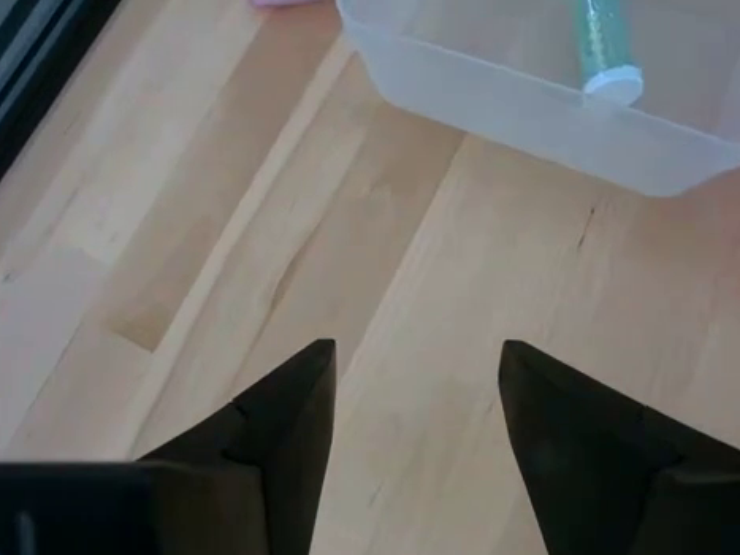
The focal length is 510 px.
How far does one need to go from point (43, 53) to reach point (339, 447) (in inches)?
11.27

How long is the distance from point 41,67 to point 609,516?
0.362 metres

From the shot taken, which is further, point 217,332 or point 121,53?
point 121,53

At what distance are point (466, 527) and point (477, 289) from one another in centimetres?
10.6

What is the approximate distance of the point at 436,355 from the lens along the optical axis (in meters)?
0.241

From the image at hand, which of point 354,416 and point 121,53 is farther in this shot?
point 121,53

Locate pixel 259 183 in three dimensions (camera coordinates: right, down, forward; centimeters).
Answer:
(-6.0, -5.1, 27.7)

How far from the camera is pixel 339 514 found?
8.92 inches

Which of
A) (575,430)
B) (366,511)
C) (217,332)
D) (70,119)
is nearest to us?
(575,430)

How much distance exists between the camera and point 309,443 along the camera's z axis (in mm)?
88

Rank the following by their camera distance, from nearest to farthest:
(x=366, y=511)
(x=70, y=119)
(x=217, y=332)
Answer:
(x=366, y=511) → (x=217, y=332) → (x=70, y=119)

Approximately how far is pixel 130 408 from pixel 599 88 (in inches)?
10.74

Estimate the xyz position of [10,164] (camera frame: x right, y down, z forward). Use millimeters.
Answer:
(-212, -67, 300)

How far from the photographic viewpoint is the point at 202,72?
0.301 meters

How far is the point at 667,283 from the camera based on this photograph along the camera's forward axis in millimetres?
237

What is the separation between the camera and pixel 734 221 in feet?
0.792

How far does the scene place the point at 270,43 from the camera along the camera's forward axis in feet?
0.988

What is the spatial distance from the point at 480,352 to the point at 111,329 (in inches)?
7.37

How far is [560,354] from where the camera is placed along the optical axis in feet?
0.769

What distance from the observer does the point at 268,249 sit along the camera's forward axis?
0.871 ft

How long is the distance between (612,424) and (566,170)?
213 mm

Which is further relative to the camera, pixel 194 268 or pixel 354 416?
pixel 194 268

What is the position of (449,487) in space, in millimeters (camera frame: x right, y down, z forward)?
(35, 93, 225)
